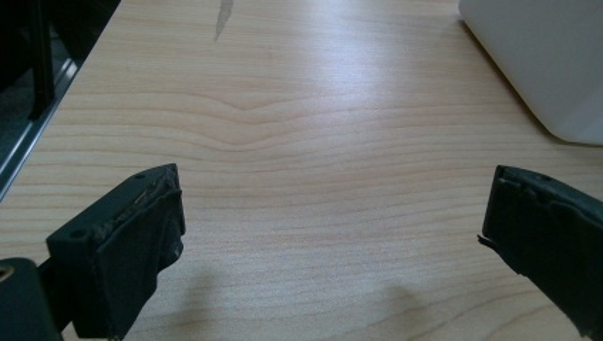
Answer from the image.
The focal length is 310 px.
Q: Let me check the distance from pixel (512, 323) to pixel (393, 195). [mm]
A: 63 mm
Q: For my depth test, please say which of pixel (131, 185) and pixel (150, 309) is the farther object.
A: pixel (150, 309)
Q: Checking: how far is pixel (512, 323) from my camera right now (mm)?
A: 110 mm
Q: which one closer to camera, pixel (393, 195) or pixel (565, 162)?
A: pixel (393, 195)
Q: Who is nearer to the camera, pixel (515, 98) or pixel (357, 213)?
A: pixel (357, 213)
